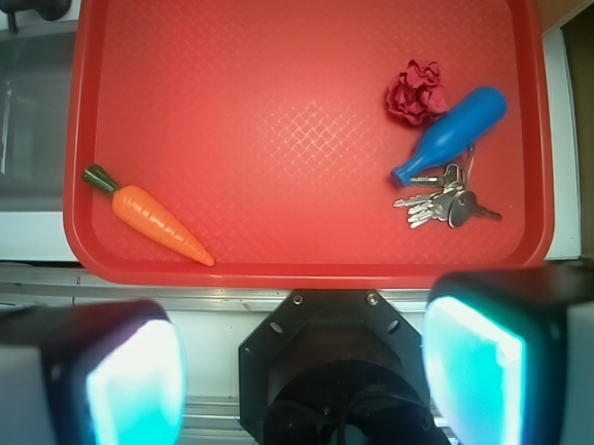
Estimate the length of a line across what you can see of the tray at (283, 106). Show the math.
Physical size ≈ 41.0 cm
Edges: (69, 120), (547, 120)
Size in pixels = 547 − 69 = 478 px
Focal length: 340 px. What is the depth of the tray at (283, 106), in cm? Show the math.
Distance from the camera = focal length × physical size / size in pixels = 340 × 41.0 / 478 = 29.2 cm
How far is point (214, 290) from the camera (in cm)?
28.5
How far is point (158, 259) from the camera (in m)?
0.284
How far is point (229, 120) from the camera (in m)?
0.292
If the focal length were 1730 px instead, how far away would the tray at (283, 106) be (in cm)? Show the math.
Distance from the camera = focal length × physical size / size in pixels = 1730 × 41.0 / 478 = 148.4 cm
